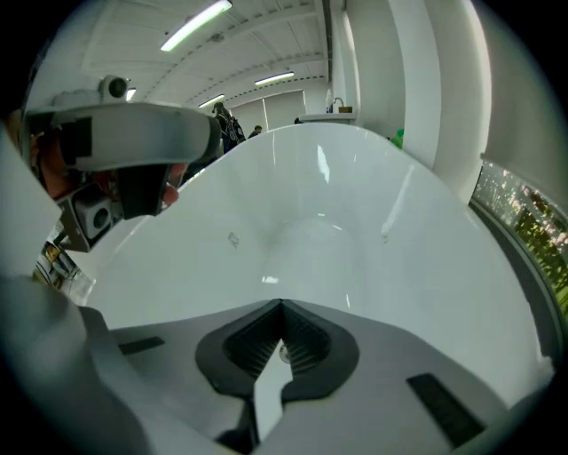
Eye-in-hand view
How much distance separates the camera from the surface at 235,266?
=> 46.5 centimeters, roughly.
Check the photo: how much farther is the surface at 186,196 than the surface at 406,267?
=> Approximately 7.5 centimeters.
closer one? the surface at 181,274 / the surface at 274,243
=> The surface at 181,274.
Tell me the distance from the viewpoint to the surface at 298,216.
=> I'd say 79.4 centimeters.
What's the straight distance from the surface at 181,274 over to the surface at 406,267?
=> Around 52.1 centimeters, point to point.
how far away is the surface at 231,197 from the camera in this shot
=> 47.8 centimeters, roughly.
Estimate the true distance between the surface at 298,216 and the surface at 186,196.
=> Roughly 59.6 centimeters in a straight line.
